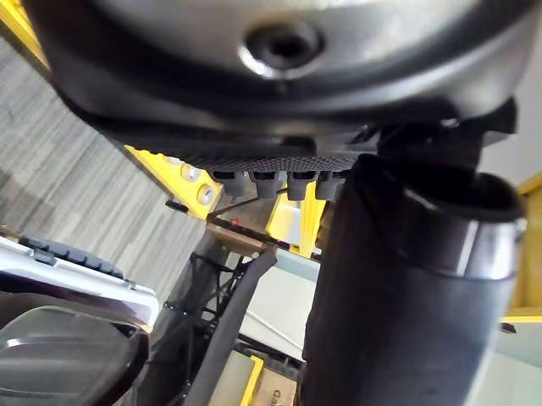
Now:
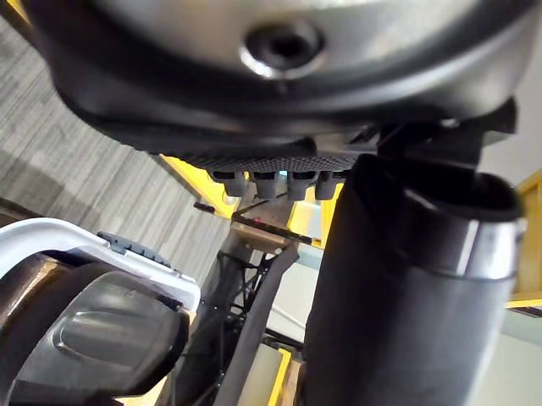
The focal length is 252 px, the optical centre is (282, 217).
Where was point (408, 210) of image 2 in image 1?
on the gripper
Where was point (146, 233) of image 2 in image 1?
[108, 232]
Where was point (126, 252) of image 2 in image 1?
[57, 262]
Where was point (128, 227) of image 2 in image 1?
[87, 225]
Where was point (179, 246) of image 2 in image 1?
[147, 247]
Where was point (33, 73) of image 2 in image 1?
out of view
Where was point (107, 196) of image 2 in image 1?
[62, 189]
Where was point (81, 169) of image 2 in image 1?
[32, 157]
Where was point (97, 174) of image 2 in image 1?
[52, 164]
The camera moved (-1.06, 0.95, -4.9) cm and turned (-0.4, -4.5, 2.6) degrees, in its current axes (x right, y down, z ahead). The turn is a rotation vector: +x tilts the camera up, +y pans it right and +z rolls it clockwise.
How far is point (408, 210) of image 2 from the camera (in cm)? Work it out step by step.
Same point in image 1: it moves with the camera, so can't triangulate
Depth by eye ≈ 4.6 cm
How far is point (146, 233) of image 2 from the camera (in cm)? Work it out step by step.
Same point in image 1: (108, 232)
Lens distortion: small
Without the rotation = (108, 232) rotated by (0.4, 4.5, -2.6) degrees = (137, 237)
Parallax in x = 137 - 146 = -9 px, too small to triangulate
Depth by eye ≈ 110.5 cm
